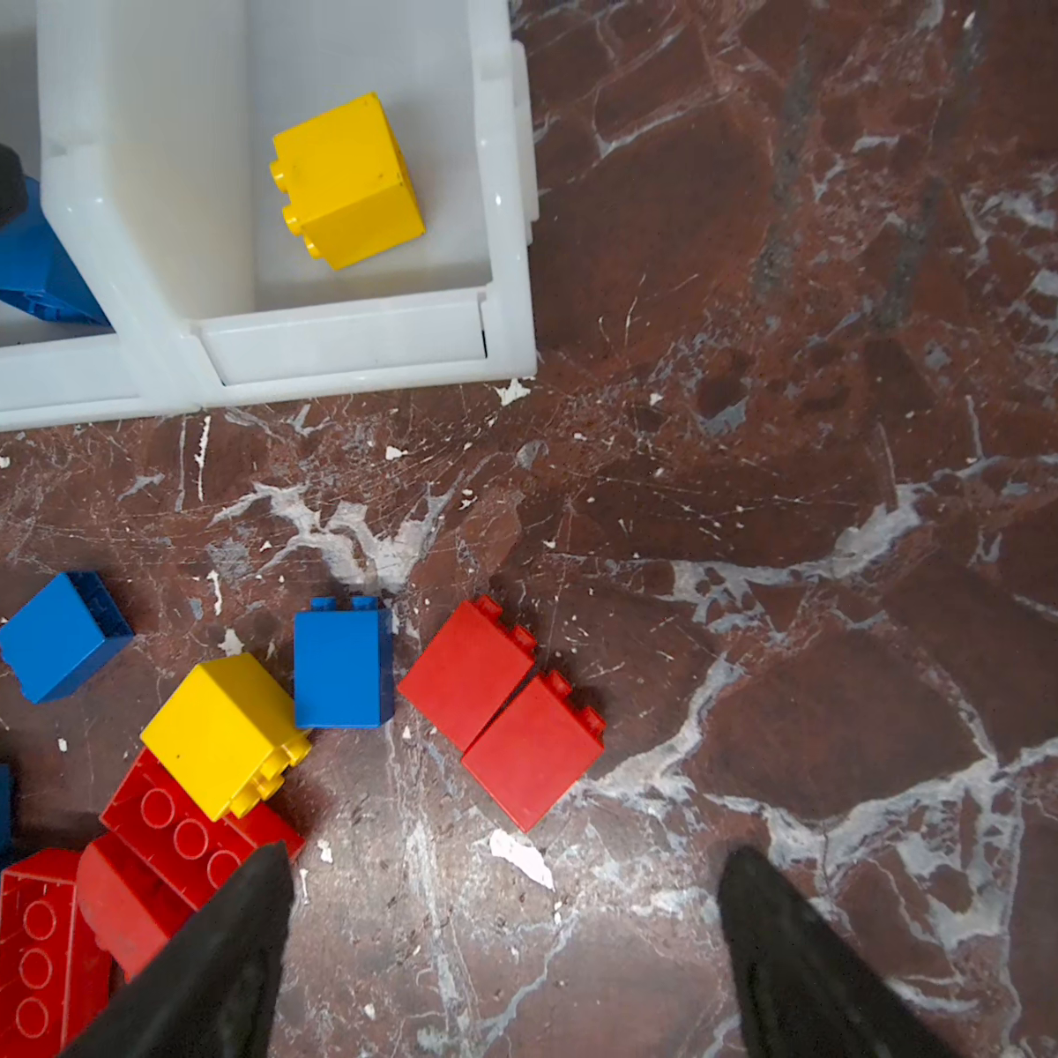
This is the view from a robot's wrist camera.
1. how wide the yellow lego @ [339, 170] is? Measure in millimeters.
44 mm
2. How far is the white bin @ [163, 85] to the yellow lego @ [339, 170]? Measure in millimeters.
56 mm
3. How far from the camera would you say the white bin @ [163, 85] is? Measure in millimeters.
185 mm
